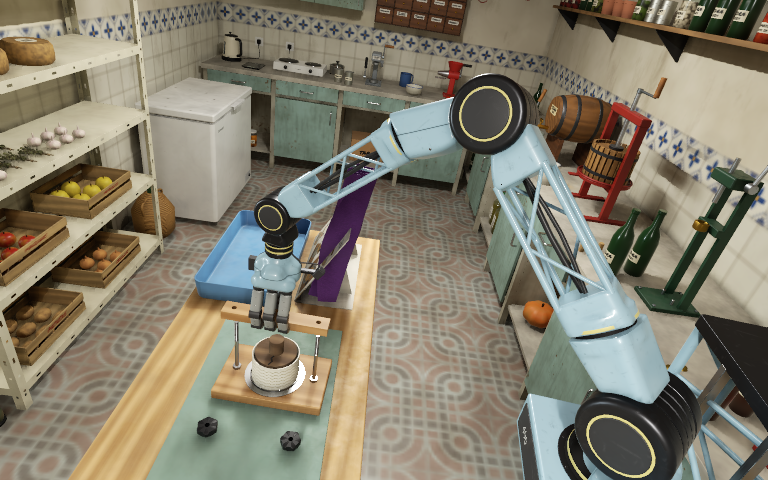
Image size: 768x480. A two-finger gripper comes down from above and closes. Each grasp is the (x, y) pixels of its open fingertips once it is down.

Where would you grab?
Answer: [[275, 445], [304, 445]]

